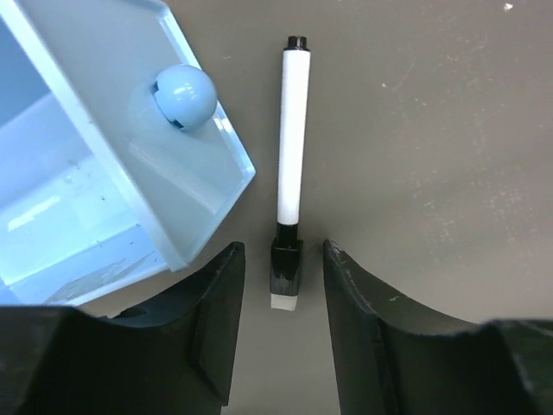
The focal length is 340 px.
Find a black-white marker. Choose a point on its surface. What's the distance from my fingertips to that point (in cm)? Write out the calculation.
Where the fingertips would meet: pixel (283, 251), depth: about 14.9 cm
Black-white marker: pixel (287, 245), depth: about 14.4 cm
Forward = object depth - fingertip depth = 14.4 - 14.9 = -0.5 cm
Right of the fingertips: about 0.2 cm
Down from the fingertips: about -0.3 cm
Straight-line distance = sqrt(forward^2 + right^2 + down^2) = sqrt((-0.5)^2 + 0.2^2 + (-0.3)^2) = 0.6 cm
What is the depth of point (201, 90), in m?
0.098
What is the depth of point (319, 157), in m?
0.139
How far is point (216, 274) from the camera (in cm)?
10.6
